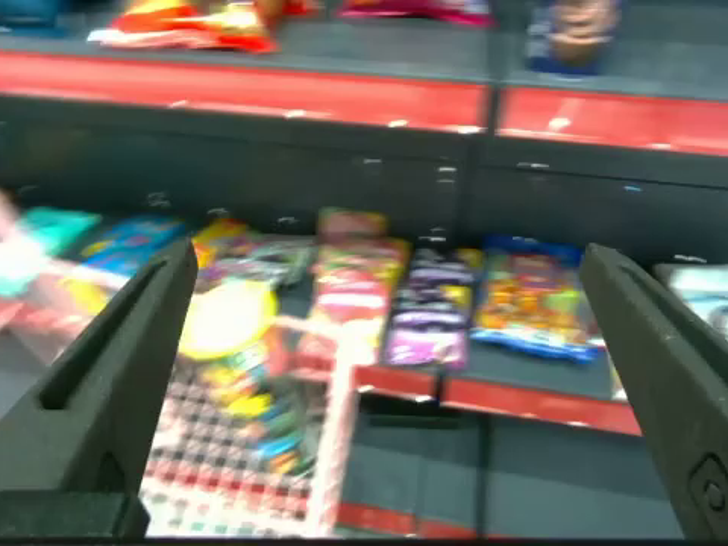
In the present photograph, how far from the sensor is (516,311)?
74.2 centimetres

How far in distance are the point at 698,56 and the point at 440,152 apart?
0.39 metres

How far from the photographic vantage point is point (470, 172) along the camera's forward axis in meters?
0.82

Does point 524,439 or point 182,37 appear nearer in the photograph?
point 182,37

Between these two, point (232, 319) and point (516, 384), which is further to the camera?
point (516, 384)

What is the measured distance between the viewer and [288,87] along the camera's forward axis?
45.7cm

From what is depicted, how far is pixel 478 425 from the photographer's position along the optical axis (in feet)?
3.47

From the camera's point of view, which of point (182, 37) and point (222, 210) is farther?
point (222, 210)

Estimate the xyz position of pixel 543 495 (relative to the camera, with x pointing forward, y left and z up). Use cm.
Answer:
(97.1, -36.0, -44.3)

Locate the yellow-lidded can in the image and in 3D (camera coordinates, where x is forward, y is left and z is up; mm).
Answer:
(234, 342), at (364, 95, -52)

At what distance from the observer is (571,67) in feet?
1.39

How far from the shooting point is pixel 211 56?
1.547 feet

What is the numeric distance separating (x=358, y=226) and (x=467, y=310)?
26.9cm

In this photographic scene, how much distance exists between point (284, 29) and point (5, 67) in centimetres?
30.4

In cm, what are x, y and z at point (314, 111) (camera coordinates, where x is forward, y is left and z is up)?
(45.9, 4.4, 15.0)

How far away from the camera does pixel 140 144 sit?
914mm

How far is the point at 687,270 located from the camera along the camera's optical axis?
2.512ft

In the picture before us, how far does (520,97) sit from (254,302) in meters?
0.28
